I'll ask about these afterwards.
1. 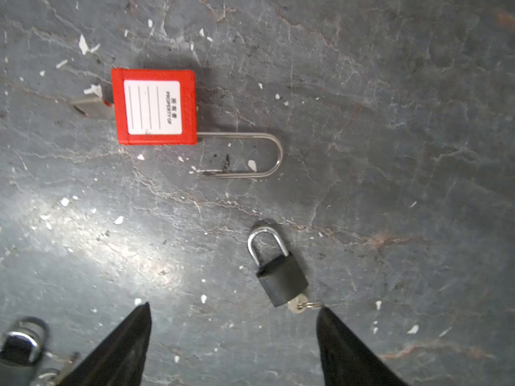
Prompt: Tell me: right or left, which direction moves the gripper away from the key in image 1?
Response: Right.

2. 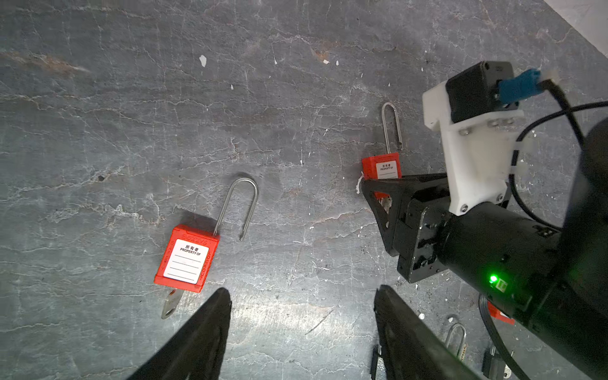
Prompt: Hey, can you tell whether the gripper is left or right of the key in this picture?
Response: Right.

